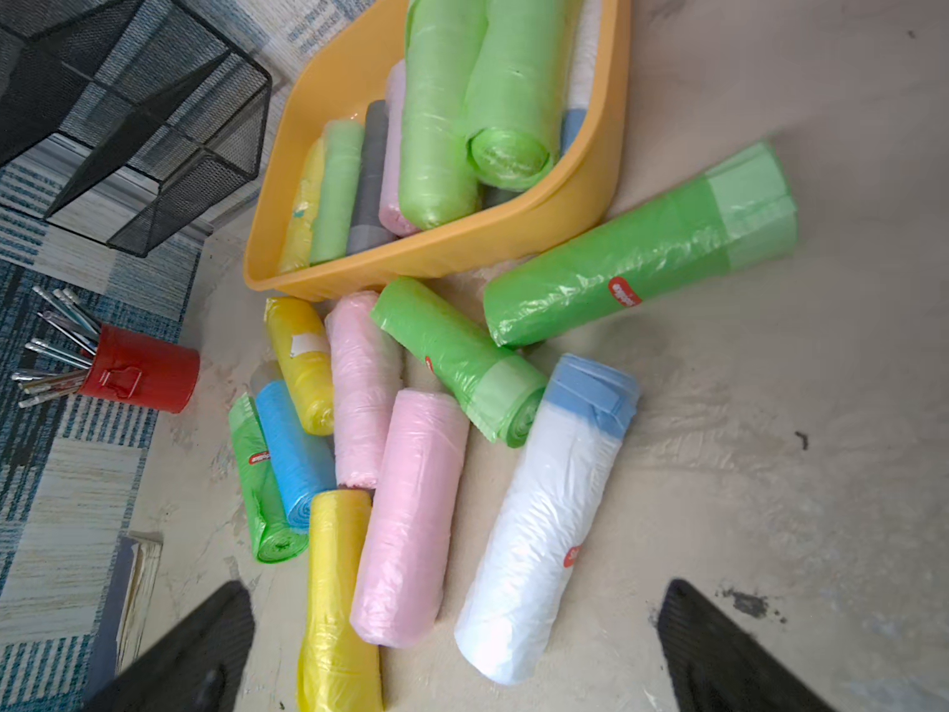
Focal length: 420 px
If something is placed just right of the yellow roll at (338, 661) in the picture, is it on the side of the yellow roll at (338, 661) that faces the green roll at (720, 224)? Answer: Yes.
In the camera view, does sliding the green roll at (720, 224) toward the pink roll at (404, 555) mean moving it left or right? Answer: Left.
